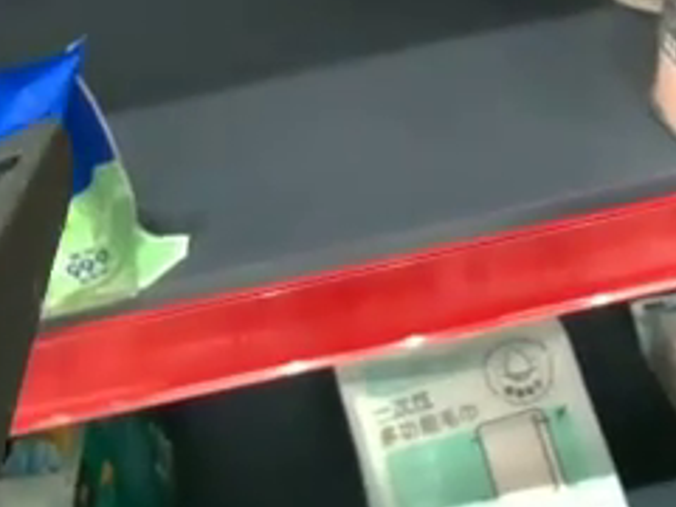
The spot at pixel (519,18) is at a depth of 18.7 inches.
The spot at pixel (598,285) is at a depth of 15.0 inches.
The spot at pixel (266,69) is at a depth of 18.9 inches.
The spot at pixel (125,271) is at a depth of 14.8 inches.
